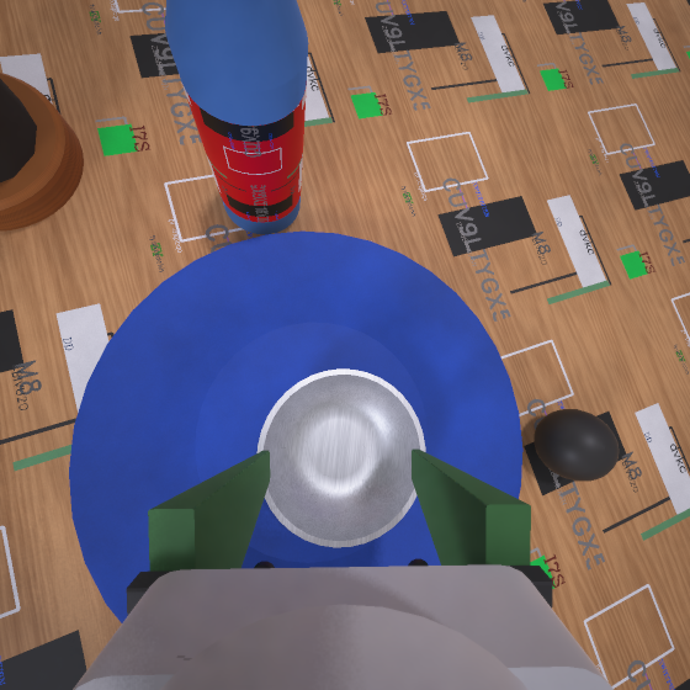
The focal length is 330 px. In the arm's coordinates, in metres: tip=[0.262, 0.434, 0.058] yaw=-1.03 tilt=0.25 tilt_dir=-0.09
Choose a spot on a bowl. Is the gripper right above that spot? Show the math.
Bowl: pixel (340, 457)
Where the gripper would land: (332, 453)
Offset right in the picture ≈ 0.004 m
Offset up in the picture ≈ -0.003 m
Picture right, in the arm's axes = (cos(yaw), sin(yaw)) = (cos(-1.03), sin(-1.03)) = (0.515, -0.857)
Picture up, in the arm's axes = (-sin(yaw), cos(yaw)) = (0.857, 0.515)
Move = offset right × picture right + offset up × picture up = 0.004 × (0.515, -0.857) + (-0.003) × (0.857, 0.515) = (-0.001, -0.005) m
New position = tip + move = (0.262, 0.434) + (-0.001, -0.005) = (0.261, 0.429) m
Distance to move = √((-0.001)² + (-0.005)²) = 0.005 m
Lined up (within 0.02 m)? 0.005 < 0.02, so yes
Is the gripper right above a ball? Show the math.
Ball: pixel (576, 445)
Where the gripper would land: (332, 453)
Offset right in the picture ≈ 0.134 m
Offset up in the picture ≈ 0.004 m
Picture right, in the arm's axes = (cos(yaw), sin(yaw)) = (cos(-1.03), sin(-1.03)) = (0.515, -0.857)
Picture up, in the arm's axes = (-sin(yaw), cos(yaw)) = (0.857, 0.515)
Move = offset right × picture right + offset up × picture up = 0.134 × (0.515, -0.857) + 0.004 × (0.857, 0.515) = (0.072, -0.113) m
New position = tip + move = (0.262, 0.434) + (0.072, -0.113) = (0.334, 0.321) m
Distance to move = √(0.072² + (-0.113)²) = 0.134 m
Lined up (within 0.02 m)? 0.134 ≥ 0.02, so no
